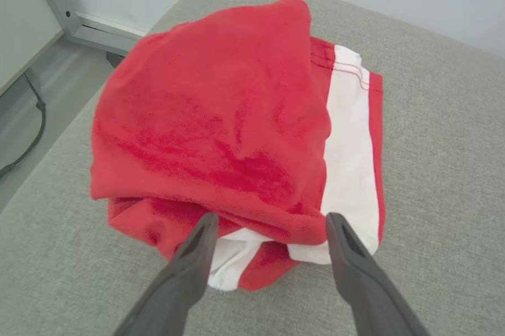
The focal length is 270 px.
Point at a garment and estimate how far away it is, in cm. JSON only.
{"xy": [236, 127], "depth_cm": 13.2}
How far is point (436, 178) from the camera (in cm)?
18.5
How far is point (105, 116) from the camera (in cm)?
13.0
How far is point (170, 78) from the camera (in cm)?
12.2
